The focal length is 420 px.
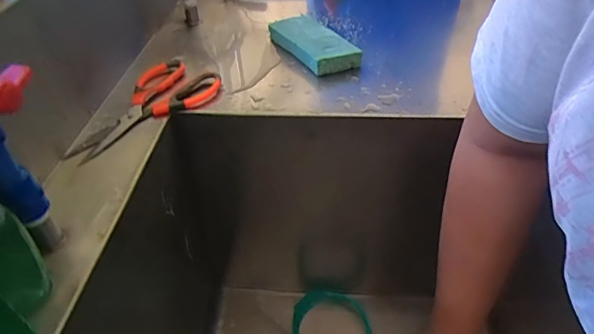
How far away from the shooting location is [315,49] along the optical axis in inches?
22.19

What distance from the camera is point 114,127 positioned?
468 millimetres

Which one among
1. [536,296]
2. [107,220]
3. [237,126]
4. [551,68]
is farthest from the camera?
[536,296]

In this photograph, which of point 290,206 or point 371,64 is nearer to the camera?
point 371,64

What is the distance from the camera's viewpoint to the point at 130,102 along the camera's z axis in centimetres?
52.4

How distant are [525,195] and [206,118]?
1.182 feet

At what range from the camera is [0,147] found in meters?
0.286

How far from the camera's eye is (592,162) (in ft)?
0.701

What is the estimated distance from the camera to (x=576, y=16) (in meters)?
0.221

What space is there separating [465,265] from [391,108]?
20.8 centimetres

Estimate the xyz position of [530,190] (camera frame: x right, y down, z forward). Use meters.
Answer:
(0.199, 0.020, 0.355)

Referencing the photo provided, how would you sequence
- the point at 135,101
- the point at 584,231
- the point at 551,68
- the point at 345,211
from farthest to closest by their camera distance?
the point at 345,211, the point at 135,101, the point at 551,68, the point at 584,231

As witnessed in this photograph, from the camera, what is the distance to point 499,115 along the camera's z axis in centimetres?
31.8

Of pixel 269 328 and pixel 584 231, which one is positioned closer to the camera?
pixel 584 231

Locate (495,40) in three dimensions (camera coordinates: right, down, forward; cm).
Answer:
(14.5, -9.2, 30.5)

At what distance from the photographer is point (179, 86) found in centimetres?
53.2

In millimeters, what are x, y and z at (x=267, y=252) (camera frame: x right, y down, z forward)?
(-56, 161, 786)

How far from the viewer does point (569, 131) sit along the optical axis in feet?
0.742

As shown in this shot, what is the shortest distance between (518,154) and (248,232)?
20.00 inches

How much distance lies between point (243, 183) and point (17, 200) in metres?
0.395

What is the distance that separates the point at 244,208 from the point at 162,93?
27.2 cm

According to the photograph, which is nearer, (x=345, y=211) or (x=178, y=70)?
(x=178, y=70)

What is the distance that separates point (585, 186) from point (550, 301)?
0.514 metres
